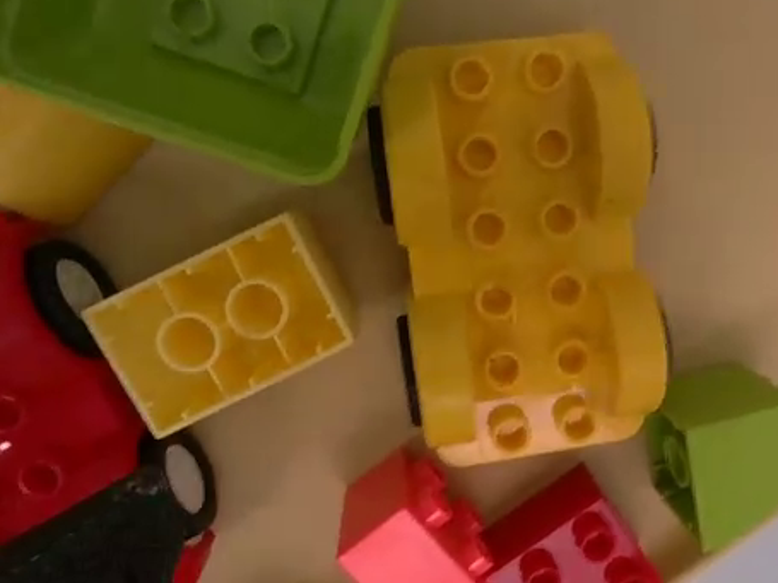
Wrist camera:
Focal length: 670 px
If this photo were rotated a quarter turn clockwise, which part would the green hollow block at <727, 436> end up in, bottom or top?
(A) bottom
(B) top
A

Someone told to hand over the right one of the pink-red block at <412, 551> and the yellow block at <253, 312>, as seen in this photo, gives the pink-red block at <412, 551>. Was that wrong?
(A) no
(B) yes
A

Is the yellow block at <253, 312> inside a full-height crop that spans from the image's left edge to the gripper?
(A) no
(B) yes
B

